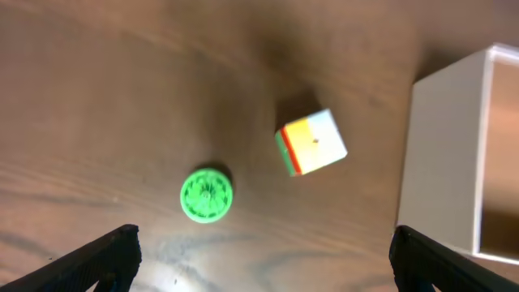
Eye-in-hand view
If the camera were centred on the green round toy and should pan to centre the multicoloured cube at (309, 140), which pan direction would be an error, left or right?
left
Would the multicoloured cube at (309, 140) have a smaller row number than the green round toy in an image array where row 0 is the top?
yes
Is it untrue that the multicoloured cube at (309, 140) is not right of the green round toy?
yes
